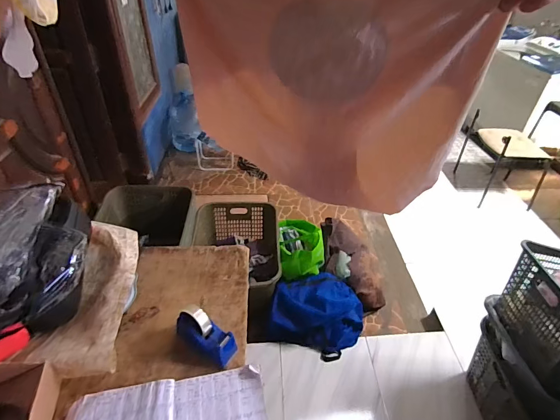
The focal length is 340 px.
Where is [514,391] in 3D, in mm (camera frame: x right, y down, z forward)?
(770, 588, 1097)

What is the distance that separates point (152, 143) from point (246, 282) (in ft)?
5.67

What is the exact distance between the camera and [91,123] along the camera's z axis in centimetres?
191.1

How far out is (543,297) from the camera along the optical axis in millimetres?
998

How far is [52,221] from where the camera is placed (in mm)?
840

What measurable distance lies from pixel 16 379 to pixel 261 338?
0.89 m

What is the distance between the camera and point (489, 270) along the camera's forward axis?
184.6cm

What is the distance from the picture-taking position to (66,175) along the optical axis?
4.952 feet

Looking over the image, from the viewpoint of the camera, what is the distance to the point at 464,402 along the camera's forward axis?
53.21 inches

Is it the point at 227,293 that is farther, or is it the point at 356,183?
the point at 227,293

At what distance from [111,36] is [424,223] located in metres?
2.23

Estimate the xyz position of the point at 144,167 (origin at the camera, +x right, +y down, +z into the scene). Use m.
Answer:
(-0.867, -0.282, 2.254)

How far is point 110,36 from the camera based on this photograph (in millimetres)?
1733

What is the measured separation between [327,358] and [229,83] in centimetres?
145.7

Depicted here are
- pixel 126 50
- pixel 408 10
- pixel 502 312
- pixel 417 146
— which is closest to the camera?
pixel 408 10

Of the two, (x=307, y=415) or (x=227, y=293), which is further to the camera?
(x=307, y=415)

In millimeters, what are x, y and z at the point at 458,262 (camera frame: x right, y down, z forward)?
(1079, 313, 1987)

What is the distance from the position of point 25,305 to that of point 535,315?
1.35 metres

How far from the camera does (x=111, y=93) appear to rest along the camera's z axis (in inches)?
75.00

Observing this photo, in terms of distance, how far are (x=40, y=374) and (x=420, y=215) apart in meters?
2.28

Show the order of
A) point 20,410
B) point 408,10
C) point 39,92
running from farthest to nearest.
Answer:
point 39,92
point 20,410
point 408,10

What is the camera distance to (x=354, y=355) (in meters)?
1.53

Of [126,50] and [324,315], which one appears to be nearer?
[324,315]
